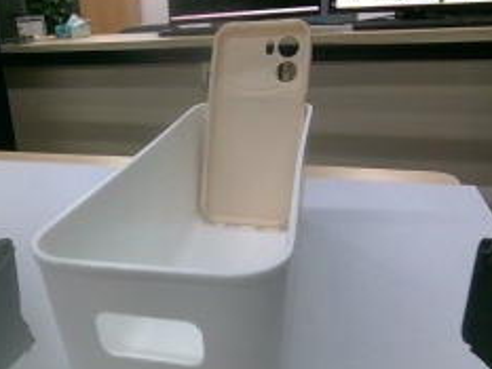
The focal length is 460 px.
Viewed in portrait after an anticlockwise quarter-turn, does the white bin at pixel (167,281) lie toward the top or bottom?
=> bottom
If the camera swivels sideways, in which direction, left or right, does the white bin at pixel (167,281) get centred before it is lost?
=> left
